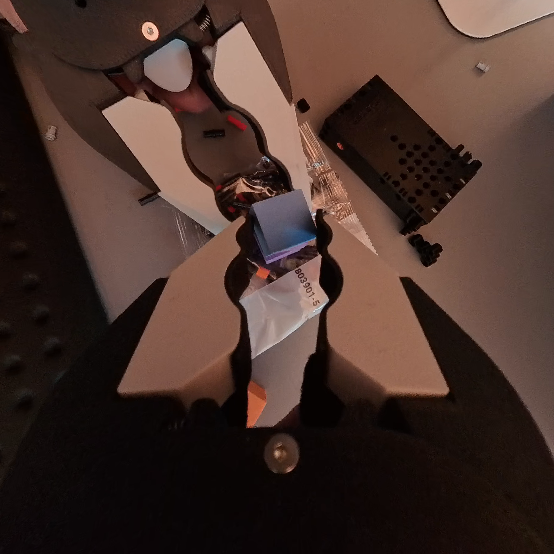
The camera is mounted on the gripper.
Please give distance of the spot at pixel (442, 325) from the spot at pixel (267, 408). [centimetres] 16.7cm.
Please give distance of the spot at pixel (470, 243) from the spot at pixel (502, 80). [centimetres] 15.1cm.
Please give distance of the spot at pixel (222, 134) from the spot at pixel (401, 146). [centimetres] 13.4cm.
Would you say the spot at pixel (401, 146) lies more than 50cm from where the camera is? No.
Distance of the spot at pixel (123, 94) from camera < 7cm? No.
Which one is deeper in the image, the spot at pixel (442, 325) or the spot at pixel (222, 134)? The spot at pixel (222, 134).
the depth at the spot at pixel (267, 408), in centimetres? 21.9cm.
